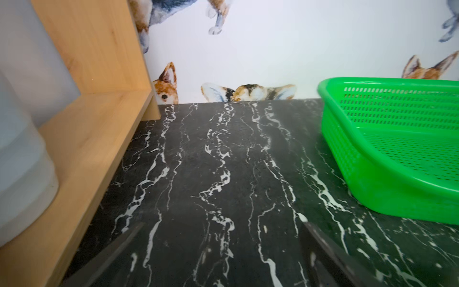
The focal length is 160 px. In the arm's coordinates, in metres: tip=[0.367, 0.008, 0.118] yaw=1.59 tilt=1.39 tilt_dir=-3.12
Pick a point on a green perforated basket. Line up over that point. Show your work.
Green perforated basket: at (391, 121)
Spot straight below the gripper: below the picture
Error right in the picture ≈ 0.353 m
Error up in the picture ≈ 0.247 m
Picture right, in the arm's axes = (cos(yaw), sin(yaw)) = (cos(1.59), sin(1.59)) = (-0.019, 1.000)
Picture up, in the arm's axes = (-sin(yaw), cos(yaw)) = (-1.000, -0.019)
Move = error right · picture right + error up · picture up = 0.353 · (-0.019, 1.000) + 0.247 · (-1.000, -0.019) = (-0.254, 0.348) m
Goal = tip + move = (0.367, 0.008) + (-0.254, 0.348) = (0.113, 0.356) m
Length of the move = √((-0.254)² + 0.348²) = 0.431 m
Lined up already (within 0.02 m)? 0.431 ≥ 0.02, so no
